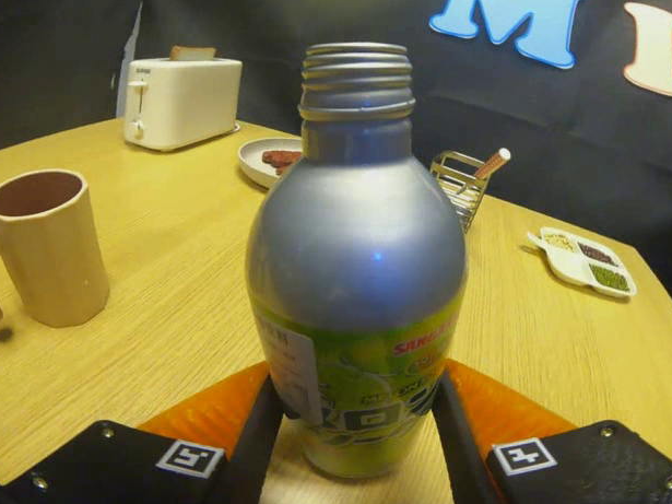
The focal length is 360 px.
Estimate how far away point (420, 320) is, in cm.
8.4
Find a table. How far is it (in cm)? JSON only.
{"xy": [178, 296], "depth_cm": 25.4}
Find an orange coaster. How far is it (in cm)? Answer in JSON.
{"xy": [222, 411], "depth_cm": 9.6}
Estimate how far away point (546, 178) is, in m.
0.692
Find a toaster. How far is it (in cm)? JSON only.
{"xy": [181, 100], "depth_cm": 52.1}
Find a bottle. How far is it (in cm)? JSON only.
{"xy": [356, 254], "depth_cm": 7.7}
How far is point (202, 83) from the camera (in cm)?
55.0
